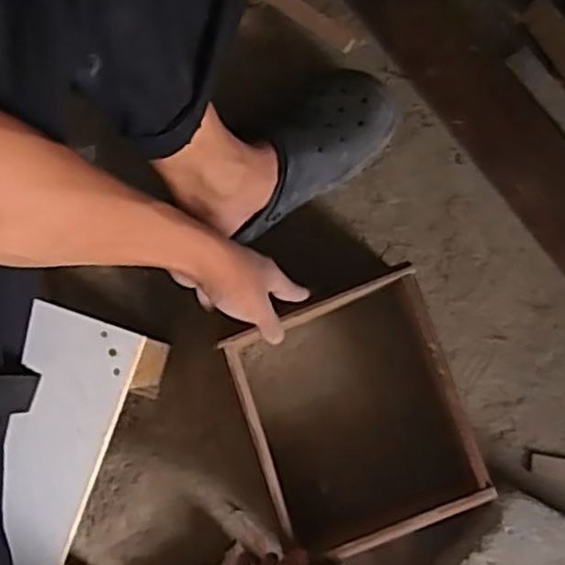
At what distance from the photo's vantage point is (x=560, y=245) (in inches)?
28.60

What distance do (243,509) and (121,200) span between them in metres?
0.398

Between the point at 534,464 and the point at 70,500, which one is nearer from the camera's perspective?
the point at 70,500

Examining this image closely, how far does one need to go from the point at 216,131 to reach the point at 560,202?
15.22 inches

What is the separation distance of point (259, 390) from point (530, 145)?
0.390 metres

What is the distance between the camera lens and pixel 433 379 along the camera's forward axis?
63.9 cm

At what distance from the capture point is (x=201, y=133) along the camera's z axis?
55.6cm

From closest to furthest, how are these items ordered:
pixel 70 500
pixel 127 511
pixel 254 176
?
1. pixel 70 500
2. pixel 254 176
3. pixel 127 511

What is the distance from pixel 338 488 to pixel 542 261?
12.68 inches

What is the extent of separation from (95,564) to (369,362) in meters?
0.340

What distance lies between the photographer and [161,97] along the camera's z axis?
0.482 metres

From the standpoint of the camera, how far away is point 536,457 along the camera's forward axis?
69.8 centimetres

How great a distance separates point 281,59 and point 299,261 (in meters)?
0.218

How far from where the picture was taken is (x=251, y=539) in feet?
2.249

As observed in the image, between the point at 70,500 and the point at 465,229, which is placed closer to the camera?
the point at 70,500

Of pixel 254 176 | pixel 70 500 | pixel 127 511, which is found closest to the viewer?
pixel 70 500

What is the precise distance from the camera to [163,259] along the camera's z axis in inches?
18.96

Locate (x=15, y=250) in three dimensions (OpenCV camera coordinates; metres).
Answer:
(-0.145, -0.018, 0.367)

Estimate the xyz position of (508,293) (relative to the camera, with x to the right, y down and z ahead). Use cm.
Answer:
(24.0, 1.1, 72.4)

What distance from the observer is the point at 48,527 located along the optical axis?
483 millimetres

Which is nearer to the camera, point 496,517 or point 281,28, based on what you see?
point 496,517

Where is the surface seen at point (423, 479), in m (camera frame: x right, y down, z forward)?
(0.140, 0.195, 0.685)

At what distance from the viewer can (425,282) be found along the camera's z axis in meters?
0.727
